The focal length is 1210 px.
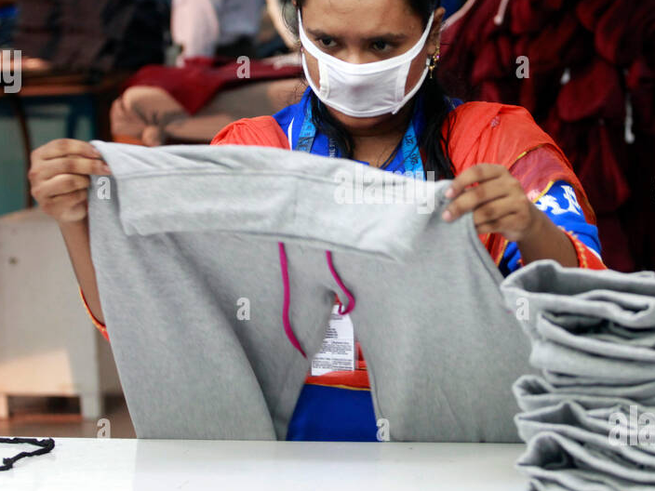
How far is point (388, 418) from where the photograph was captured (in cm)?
149

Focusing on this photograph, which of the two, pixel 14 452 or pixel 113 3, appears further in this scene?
pixel 113 3

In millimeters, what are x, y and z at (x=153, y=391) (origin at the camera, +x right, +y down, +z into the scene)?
(-211, 178, 1485)

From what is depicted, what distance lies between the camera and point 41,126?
536cm

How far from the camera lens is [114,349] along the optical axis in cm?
146

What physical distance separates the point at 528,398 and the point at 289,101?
1.01 meters

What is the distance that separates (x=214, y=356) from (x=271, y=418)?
133 millimetres

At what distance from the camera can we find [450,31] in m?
3.07

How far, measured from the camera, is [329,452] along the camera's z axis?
56.7 inches

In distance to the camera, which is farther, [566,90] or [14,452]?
[566,90]

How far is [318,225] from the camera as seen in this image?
4.22 feet

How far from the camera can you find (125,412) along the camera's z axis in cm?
369

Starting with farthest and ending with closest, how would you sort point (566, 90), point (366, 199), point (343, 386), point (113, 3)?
1. point (113, 3)
2. point (566, 90)
3. point (343, 386)
4. point (366, 199)

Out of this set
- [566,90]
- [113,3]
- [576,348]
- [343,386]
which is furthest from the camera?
[113,3]

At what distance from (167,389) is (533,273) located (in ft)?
1.84

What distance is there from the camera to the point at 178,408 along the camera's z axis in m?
1.49

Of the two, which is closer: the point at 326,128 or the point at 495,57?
the point at 326,128

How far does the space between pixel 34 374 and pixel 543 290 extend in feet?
9.60

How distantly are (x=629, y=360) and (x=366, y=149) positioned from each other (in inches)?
32.5

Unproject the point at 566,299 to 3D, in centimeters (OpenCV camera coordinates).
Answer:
(21, 5, 107)

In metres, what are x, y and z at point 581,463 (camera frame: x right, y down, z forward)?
(0.23, 0.20, 1.09)

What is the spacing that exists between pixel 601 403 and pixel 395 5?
80 centimetres

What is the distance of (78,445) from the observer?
152 cm
